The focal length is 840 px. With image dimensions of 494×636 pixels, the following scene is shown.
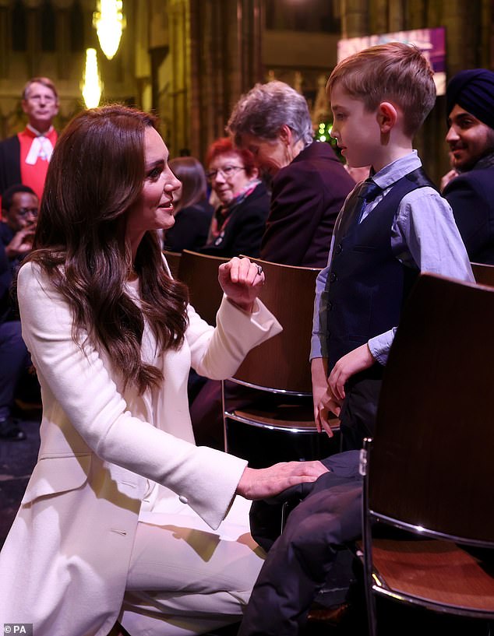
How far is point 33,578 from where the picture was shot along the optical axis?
1878mm

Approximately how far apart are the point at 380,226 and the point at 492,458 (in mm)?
791

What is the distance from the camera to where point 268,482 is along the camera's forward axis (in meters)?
1.78

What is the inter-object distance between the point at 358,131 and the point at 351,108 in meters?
0.06

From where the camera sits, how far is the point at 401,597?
156 cm

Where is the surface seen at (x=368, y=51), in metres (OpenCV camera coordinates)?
(0.31, -0.68, 2.16)

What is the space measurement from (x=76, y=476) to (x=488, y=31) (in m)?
7.70

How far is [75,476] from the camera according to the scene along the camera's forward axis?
1.92m

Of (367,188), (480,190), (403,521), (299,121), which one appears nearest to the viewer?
(403,521)

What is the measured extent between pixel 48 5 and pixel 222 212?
21099 mm

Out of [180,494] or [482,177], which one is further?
[482,177]

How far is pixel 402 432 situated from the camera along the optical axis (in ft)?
4.85

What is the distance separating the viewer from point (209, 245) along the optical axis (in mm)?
4652

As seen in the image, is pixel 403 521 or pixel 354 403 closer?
pixel 403 521

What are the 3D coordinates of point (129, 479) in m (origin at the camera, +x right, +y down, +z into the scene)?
(-0.28, 0.38, 1.97)

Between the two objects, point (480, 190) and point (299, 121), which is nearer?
point (480, 190)

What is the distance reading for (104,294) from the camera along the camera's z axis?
6.39ft

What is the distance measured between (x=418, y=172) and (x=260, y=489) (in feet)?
3.00

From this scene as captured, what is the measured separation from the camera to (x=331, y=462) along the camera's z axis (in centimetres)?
184

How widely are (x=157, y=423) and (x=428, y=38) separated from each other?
7.53 m

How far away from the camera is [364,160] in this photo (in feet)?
7.23

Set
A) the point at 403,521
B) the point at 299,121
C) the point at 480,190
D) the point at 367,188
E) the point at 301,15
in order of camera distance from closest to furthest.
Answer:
the point at 403,521 < the point at 367,188 < the point at 480,190 < the point at 299,121 < the point at 301,15

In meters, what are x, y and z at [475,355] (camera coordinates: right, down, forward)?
(0.39, 0.06, 1.42)
